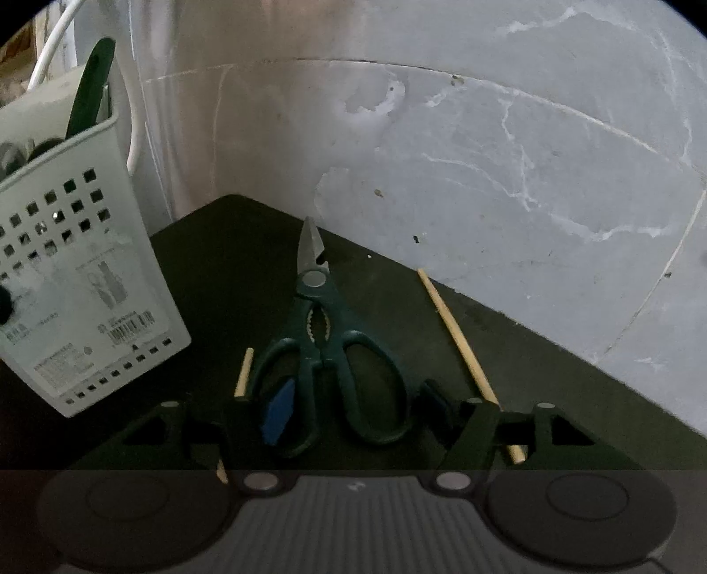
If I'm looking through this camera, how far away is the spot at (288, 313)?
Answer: Approx. 20.4 centimetres
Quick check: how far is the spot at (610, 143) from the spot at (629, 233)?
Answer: Approx. 4.9 centimetres
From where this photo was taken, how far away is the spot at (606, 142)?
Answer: Approx. 11.0 centimetres
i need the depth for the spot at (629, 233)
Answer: Approx. 12.7 centimetres
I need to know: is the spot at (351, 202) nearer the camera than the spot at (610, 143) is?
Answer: No
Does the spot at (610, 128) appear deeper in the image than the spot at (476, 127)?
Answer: No
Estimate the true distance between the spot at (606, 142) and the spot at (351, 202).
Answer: Approx. 17.8 centimetres
